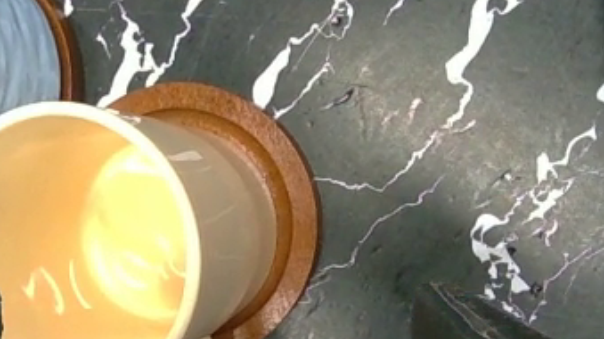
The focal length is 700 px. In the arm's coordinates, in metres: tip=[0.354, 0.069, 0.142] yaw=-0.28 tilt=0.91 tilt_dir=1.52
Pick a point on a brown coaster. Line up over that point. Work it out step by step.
Brown coaster: pixel (218, 111)
Going straight down, the gripper lands at: (299, 259)
Error right in the image ≈ -0.030 m
Error up in the image ≈ 0.056 m
Image right, in the arm's axes = (cos(yaw), sin(yaw)) = (cos(-0.28), sin(-0.28)) = (0.961, -0.276)
Image up, in the arm's axes = (-sin(yaw), cos(yaw)) = (0.276, 0.961)
Move = error right × image right + error up × image up = -0.030 × (0.961, -0.276) + 0.056 × (0.276, 0.961) = (-0.013, 0.062) m
Goal = tip + move = (0.354, 0.069) + (-0.013, 0.062) = (0.341, 0.131) m
Distance to move = √((-0.013)² + 0.062²) = 0.063 m
Lined up before the move (within 0.02 m)? 0.063 ≥ 0.02, so no
